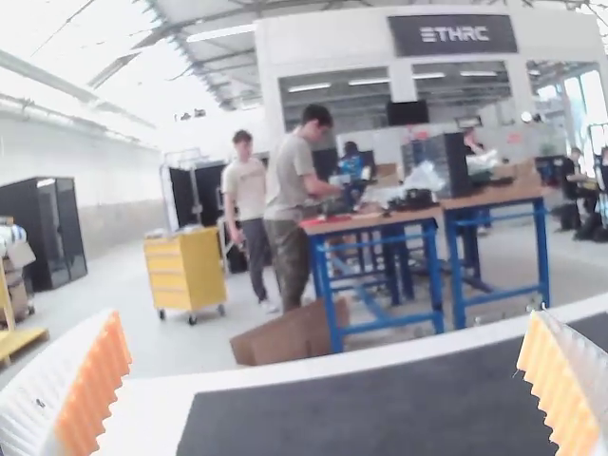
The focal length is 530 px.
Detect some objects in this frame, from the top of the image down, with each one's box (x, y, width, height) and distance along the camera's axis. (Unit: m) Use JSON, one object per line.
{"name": "black ETHRC sign", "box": [389, 14, 129, 43], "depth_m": 5.106}
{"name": "black monitor", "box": [387, 101, 42, 25], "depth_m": 5.247}
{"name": "clear plastic bag", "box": [466, 149, 35, 27], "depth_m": 3.524}
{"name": "brown cardboard box", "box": [492, 159, 50, 28], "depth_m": 3.482}
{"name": "clear plastic bag", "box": [402, 161, 44, 31], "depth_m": 3.510}
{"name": "brown cardboard box", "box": [376, 163, 21, 16], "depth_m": 4.065}
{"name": "brown cardboard box", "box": [373, 174, 27, 14], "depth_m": 4.047}
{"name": "black storage cabinet", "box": [0, 177, 87, 115], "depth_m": 6.823}
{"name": "blue metal workbench", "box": [442, 188, 109, 141], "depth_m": 3.341}
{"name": "blue metal workbench", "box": [303, 207, 141, 145], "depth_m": 3.211}
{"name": "yellow tool cabinet", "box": [144, 227, 82, 98], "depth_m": 4.747}
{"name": "brown cardboard box", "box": [7, 241, 29, 28], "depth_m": 5.541}
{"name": "brown cardboard box", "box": [5, 269, 18, 18], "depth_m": 5.432}
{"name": "brown cardboard box", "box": [0, 280, 28, 42], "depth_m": 5.459}
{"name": "brown cardboard box", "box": [231, 298, 119, 68], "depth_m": 3.301}

